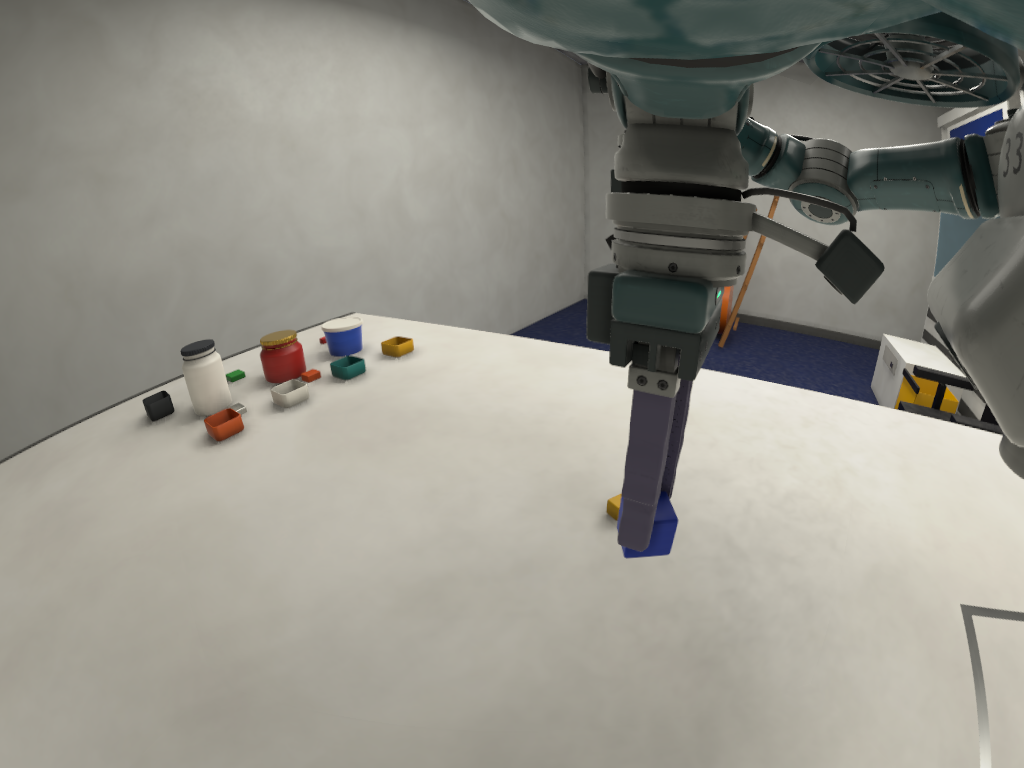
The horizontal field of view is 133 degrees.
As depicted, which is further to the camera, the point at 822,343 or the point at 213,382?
the point at 822,343

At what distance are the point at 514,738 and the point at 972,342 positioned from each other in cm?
34.9

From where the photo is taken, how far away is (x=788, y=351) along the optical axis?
141.48 inches

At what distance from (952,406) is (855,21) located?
2971 millimetres

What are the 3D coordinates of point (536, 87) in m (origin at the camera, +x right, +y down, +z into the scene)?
(0.240, -2.906, 3.661)

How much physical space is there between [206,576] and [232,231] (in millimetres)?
1972

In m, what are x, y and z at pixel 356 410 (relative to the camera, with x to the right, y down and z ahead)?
(-0.273, 0.046, 0.742)

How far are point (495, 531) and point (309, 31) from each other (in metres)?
2.684

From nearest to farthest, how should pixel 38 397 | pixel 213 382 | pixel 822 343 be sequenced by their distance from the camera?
1. pixel 213 382
2. pixel 38 397
3. pixel 822 343

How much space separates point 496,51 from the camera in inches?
119.94

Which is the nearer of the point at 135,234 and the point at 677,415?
the point at 677,415

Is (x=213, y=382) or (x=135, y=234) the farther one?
(x=135, y=234)

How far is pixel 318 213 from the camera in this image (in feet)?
7.114

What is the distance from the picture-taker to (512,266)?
3.956 meters

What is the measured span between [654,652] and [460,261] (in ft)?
10.732

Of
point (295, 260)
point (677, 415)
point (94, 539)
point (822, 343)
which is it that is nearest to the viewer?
point (677, 415)

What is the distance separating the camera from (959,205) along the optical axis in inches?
8.84

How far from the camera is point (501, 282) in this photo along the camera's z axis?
385.7 cm

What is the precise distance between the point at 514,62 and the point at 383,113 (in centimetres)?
175.5

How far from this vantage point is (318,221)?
2.183 metres

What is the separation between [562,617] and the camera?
0.352 meters

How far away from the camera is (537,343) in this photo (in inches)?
41.14

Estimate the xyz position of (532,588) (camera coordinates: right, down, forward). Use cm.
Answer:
(1.9, 19.2, 38.6)
